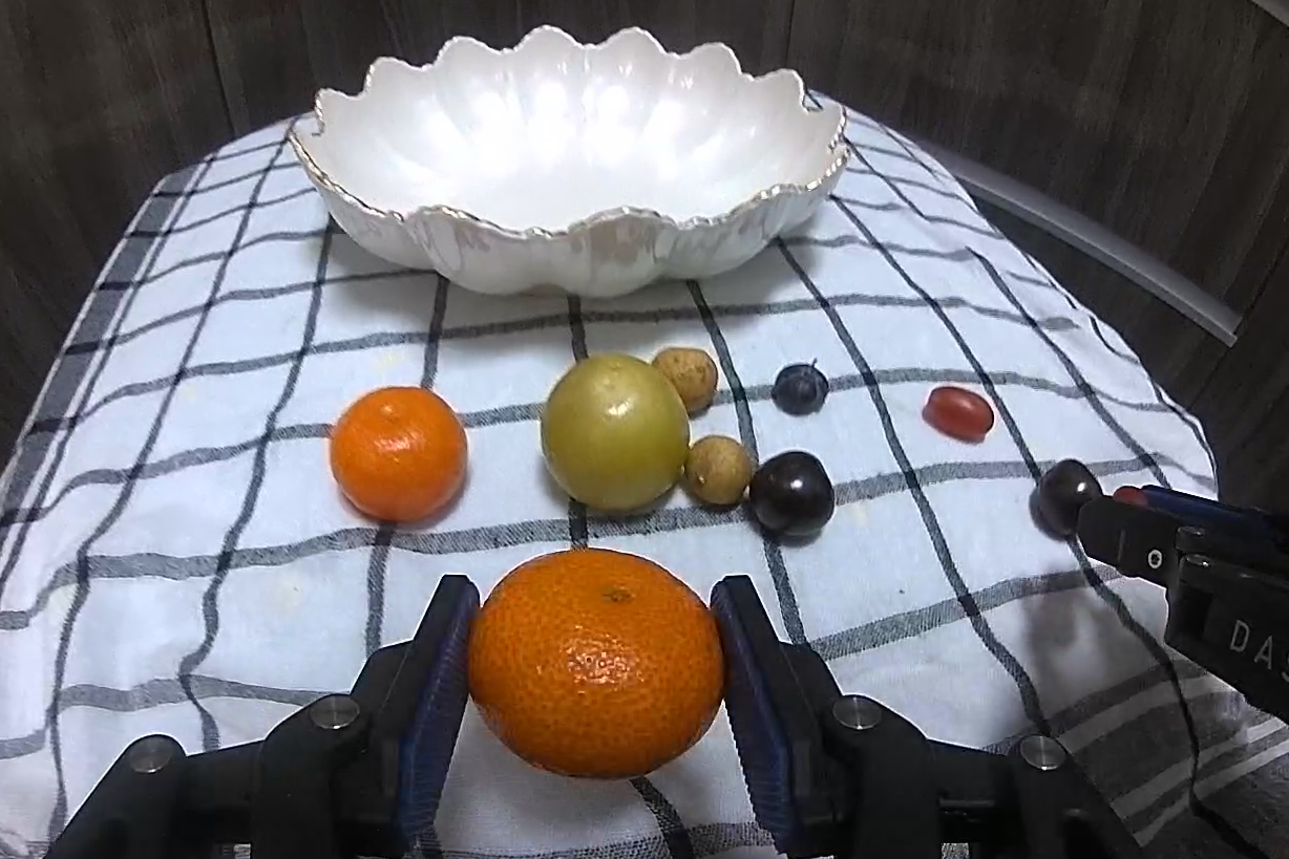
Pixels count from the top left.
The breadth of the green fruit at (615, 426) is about 45 millimetres.
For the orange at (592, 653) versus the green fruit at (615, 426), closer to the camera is the orange.
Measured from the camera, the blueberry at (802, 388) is 235 millimetres away.
